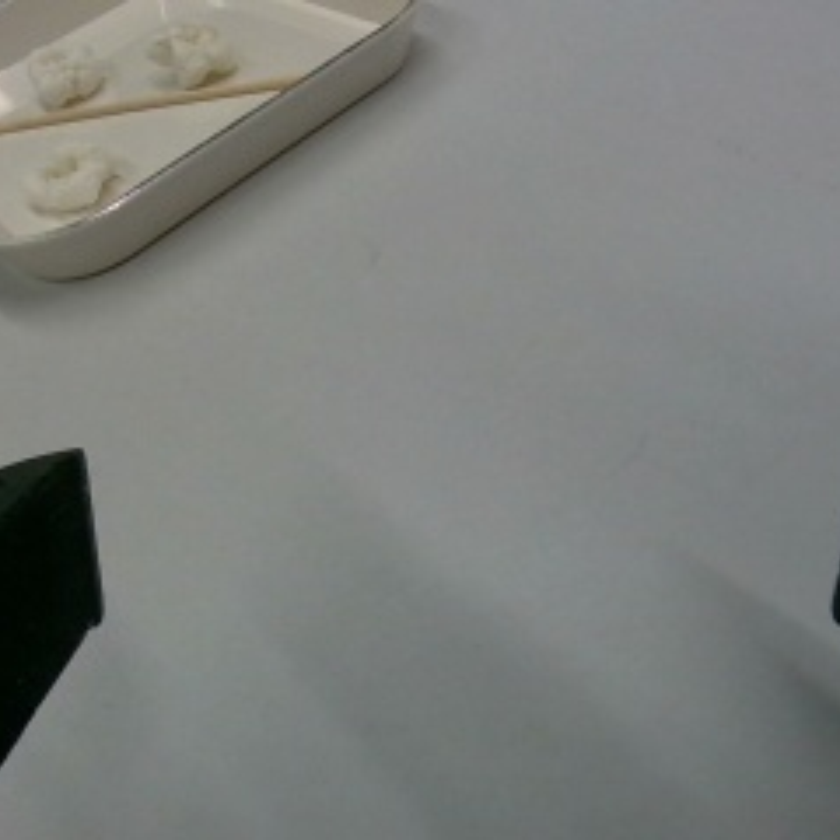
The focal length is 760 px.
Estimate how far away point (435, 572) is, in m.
0.125
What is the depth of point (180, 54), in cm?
23.0
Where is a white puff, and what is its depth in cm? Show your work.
Pixel: (68, 71)
Opposite edges: (33, 77), (103, 77)
Apparent size = 103 - 33 = 70 px
Actual size: about 2.2 cm
Depth = focal length * actual size / apparent size = 760 * 2.2 / 70 = 23.9 cm
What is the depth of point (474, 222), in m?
0.178
